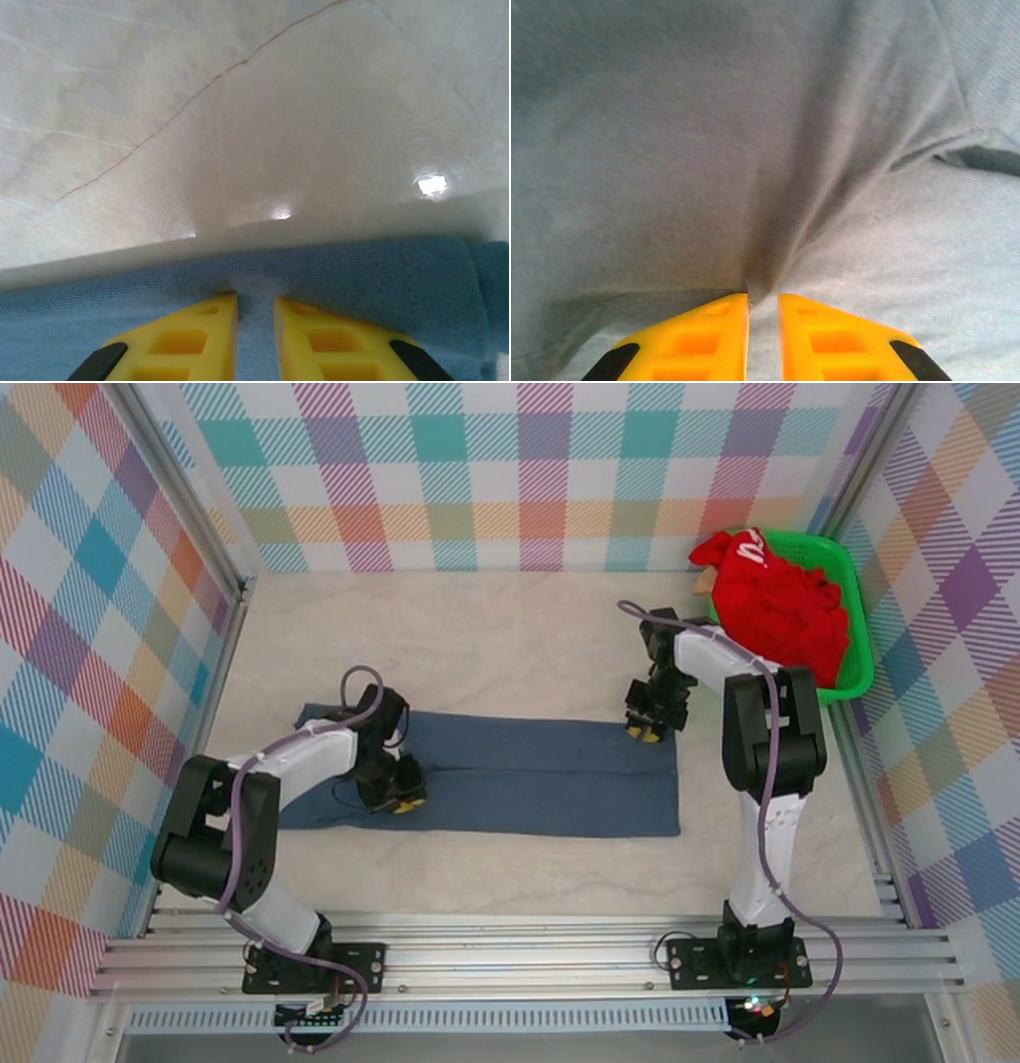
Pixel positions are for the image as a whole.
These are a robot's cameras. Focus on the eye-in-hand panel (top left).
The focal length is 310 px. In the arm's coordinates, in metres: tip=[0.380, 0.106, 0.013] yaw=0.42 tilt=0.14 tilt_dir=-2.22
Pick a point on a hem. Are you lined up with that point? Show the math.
Hem: at (255, 305)
Going straight down, the gripper lands at: (255, 309)
Offset right in the picture ≈ 0.001 m
Offset up in the picture ≈ 0.009 m
Picture right, in the arm's axes = (cos(yaw), sin(yaw)) = (cos(0.42), sin(0.42)) = (0.913, 0.408)
Picture up, in the arm's axes = (-sin(yaw), cos(yaw)) = (-0.408, 0.913)
Move = offset right × picture right + offset up × picture up = 0.001 × (0.913, 0.408) + 0.009 × (-0.408, 0.913) = (-0.003, 0.009) m
New position = tip + move = (0.380, 0.106) + (-0.003, 0.009) = (0.377, 0.115) m
Length of the move = √((-0.003)² + 0.009²) = 0.009 m
Lined up (within 0.02 m)? 0.009 < 0.02, so yes
